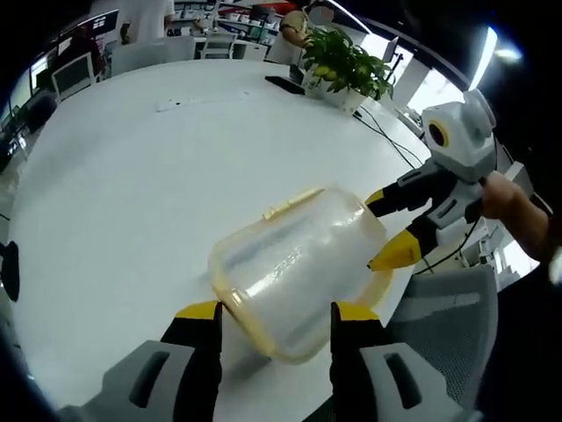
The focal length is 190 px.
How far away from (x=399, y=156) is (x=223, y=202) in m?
0.692

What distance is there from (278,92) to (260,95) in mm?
103

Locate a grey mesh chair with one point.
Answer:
[448, 308]

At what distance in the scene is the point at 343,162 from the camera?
38.3cm

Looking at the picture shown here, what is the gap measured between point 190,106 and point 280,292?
1.384ft

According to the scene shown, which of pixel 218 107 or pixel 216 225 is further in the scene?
pixel 218 107

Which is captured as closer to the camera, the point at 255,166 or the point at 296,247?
the point at 296,247

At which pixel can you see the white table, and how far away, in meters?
[132,193], 0.188 meters

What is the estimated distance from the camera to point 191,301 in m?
0.154

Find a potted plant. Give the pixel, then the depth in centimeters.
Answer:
(347, 66), 46.9 centimeters

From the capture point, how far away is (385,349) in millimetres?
51

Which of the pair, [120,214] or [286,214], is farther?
[120,214]

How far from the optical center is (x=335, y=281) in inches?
5.29

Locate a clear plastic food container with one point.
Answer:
(294, 264)

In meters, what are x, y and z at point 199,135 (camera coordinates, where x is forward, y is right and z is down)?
(0.286, -0.140, -0.144)

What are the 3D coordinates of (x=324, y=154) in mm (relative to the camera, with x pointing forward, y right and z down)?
(373, 97, -134)

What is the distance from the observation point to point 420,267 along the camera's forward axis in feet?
5.052

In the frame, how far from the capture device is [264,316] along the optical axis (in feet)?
0.351

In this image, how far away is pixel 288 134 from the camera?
0.371 metres

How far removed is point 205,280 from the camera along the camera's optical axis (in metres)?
0.171

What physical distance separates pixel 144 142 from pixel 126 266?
215mm
